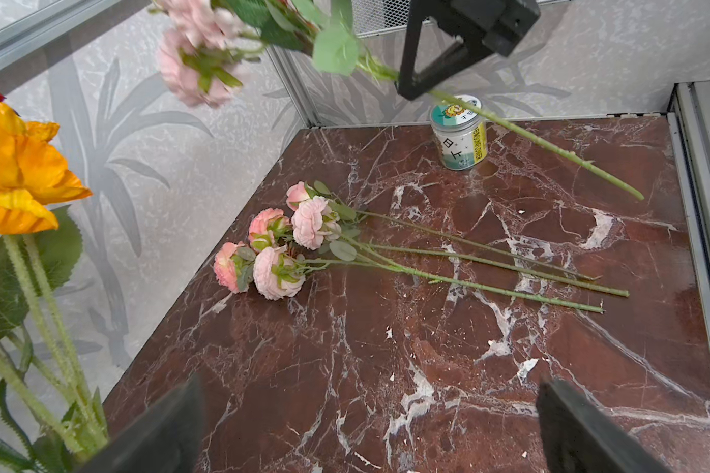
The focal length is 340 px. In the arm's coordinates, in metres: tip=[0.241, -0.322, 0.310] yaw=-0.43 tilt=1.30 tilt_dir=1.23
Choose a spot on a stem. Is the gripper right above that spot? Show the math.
Stem: at (387, 248)
Going straight down, the gripper lands: below the image
Offset right in the image ≈ -0.068 m
Offset up in the image ≈ 0.295 m
Image right, in the arm's axes = (cos(yaw), sin(yaw)) = (cos(-0.43), sin(-0.43)) = (0.909, -0.417)
Image up, in the arm's axes = (-sin(yaw), cos(yaw)) = (0.417, 0.909)
Move = offset right × image right + offset up × image up = -0.068 × (0.909, -0.417) + 0.295 × (0.417, 0.909) = (0.061, 0.297) m
New position = tip + move = (0.241, -0.322) + (0.061, 0.297) = (0.302, -0.025) m
Distance to move = √(0.061² + 0.297²) = 0.303 m
Lined up (within 0.02 m)? 0.303 ≥ 0.02, so no
